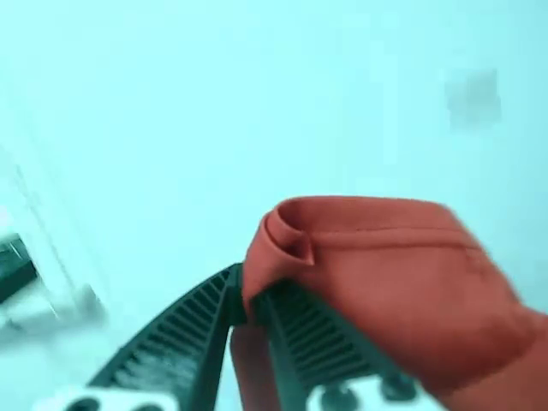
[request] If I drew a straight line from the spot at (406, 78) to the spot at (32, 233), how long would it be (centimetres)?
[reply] 53.7 centimetres
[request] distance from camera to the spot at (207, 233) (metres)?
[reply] 0.533 metres
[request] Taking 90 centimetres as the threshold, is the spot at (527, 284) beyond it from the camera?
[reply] no
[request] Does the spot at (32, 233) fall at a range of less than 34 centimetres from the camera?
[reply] no
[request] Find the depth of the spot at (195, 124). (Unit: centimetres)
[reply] 49.8 centimetres
